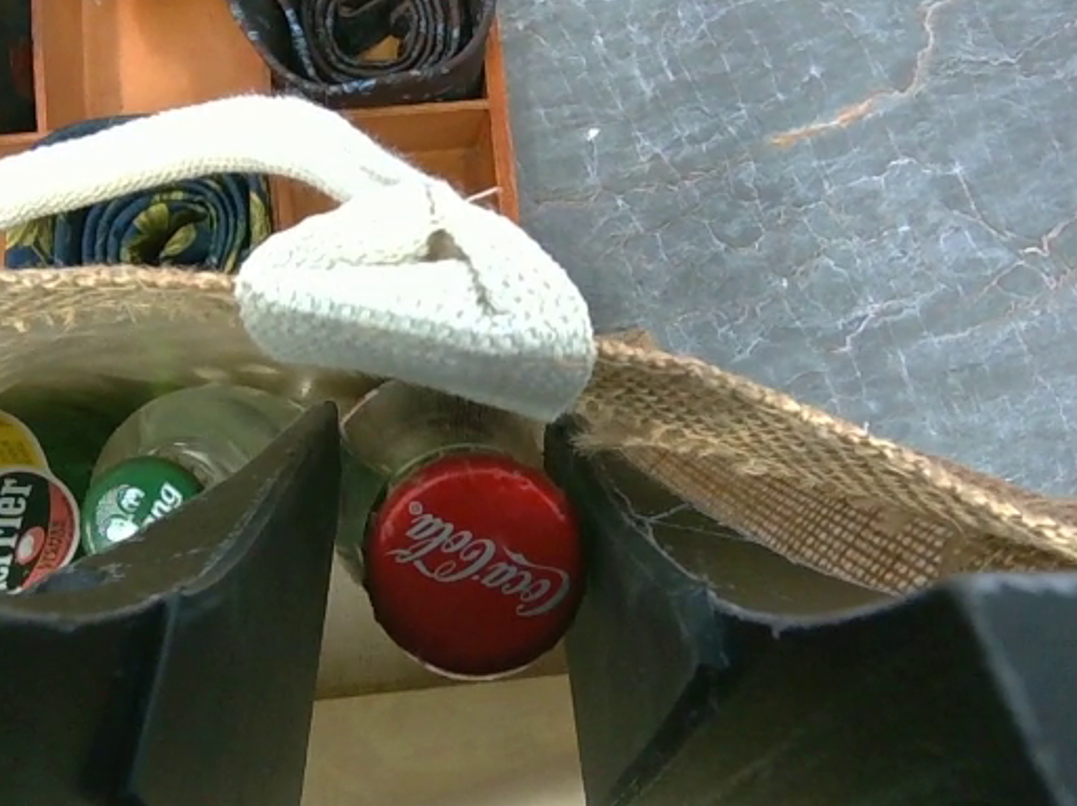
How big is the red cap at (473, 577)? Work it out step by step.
Physical size ≈ 2.7 cm
Opposite edges: (473, 454), (473, 676)
Apparent size = 676 - 454 = 222 px
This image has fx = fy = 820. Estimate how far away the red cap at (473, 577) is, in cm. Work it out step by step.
Distance from the camera = focal length × physical size / apparent size = 820 × 2.7 / 222 = 10.0 cm
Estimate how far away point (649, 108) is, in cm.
36.3
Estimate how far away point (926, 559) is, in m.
0.11
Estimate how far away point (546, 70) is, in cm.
36.2
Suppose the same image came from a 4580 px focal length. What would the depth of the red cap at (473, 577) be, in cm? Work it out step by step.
Distance from the camera = focal length × physical size / apparent size = 4580 × 2.7 / 222 = 55.7 cm
